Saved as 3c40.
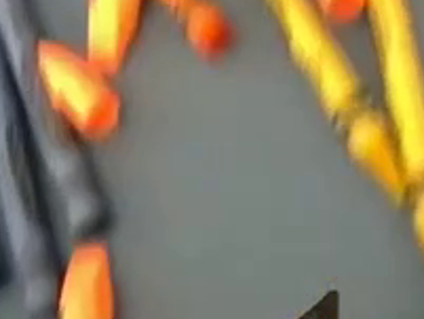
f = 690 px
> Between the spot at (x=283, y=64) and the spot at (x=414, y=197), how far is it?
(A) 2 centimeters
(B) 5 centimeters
(B) 5 centimeters
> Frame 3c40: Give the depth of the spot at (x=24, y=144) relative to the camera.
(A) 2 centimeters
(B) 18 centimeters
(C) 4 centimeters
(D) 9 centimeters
(B) 18 centimeters
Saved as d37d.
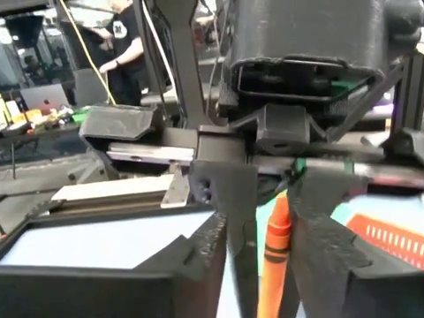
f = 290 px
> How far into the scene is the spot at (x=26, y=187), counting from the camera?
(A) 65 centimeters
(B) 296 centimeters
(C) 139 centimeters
(B) 296 centimeters
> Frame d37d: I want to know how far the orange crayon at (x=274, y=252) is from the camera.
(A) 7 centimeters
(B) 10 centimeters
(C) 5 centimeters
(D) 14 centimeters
(B) 10 centimeters
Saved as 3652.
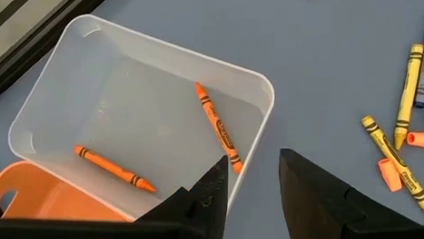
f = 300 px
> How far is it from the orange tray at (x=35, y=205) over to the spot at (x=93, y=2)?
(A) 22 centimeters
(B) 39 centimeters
(A) 22 centimeters
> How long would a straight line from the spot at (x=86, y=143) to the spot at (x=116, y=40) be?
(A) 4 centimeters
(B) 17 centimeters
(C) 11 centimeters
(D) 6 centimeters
(C) 11 centimeters
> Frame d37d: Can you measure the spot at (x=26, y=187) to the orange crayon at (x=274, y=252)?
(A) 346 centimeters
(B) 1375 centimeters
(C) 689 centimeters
(A) 346 centimeters
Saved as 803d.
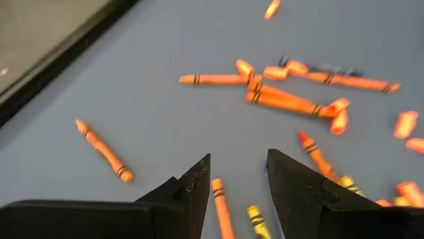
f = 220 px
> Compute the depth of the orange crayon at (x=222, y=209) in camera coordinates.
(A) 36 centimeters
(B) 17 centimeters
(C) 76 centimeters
(B) 17 centimeters
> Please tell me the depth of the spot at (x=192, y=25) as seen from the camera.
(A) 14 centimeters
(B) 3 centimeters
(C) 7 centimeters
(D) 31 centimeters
(D) 31 centimeters
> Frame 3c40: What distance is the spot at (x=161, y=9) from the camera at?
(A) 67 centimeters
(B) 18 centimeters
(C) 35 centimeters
(B) 18 centimeters
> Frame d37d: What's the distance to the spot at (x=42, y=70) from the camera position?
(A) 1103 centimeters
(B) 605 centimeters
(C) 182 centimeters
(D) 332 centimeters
(D) 332 centimeters
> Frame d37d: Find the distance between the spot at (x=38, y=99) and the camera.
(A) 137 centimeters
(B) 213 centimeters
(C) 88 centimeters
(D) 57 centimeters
(B) 213 centimeters
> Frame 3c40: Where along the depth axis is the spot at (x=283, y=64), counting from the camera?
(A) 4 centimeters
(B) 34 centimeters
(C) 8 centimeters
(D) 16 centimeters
(D) 16 centimeters
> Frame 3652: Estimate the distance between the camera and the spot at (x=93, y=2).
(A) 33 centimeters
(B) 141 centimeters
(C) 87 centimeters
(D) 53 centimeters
(A) 33 centimeters
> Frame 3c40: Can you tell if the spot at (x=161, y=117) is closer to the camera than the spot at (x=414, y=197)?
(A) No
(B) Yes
(A) No
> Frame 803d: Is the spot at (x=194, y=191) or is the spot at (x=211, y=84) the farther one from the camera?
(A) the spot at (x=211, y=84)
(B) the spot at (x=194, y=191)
(A) the spot at (x=211, y=84)
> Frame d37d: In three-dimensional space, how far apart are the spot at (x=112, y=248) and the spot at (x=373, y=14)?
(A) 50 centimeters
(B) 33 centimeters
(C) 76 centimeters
(A) 50 centimeters
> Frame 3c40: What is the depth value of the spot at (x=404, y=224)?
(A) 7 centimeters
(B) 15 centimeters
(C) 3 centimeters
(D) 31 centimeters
(B) 15 centimeters
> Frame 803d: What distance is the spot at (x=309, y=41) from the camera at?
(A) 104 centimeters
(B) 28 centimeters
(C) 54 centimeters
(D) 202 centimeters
(B) 28 centimeters
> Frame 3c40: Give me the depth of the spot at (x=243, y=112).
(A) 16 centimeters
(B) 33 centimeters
(A) 16 centimeters
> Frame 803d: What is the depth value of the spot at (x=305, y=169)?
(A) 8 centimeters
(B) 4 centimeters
(A) 8 centimeters
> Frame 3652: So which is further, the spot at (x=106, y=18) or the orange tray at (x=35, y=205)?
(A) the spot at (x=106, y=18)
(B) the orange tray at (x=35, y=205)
(A) the spot at (x=106, y=18)
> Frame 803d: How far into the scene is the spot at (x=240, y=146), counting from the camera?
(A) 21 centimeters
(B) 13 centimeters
(A) 21 centimeters
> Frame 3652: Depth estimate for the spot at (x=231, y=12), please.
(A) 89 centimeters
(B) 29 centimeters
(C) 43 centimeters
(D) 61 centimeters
(B) 29 centimeters
